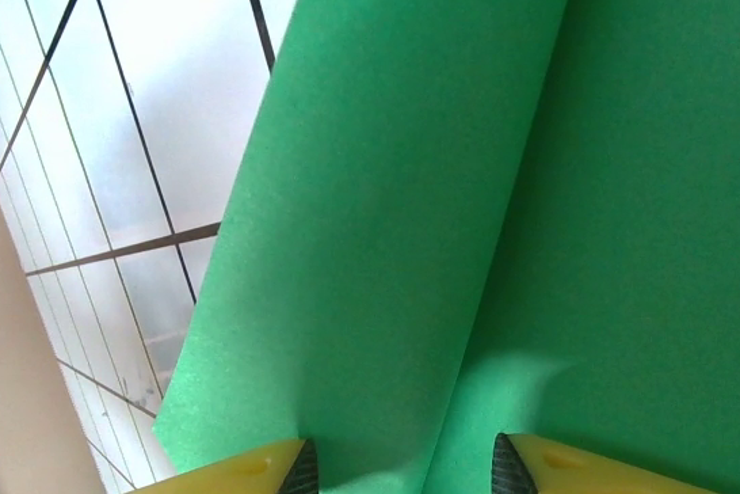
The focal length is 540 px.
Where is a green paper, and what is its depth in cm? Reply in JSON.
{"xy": [335, 314], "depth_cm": 8.2}
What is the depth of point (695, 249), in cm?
6.7
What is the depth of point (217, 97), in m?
0.15
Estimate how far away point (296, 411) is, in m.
0.09
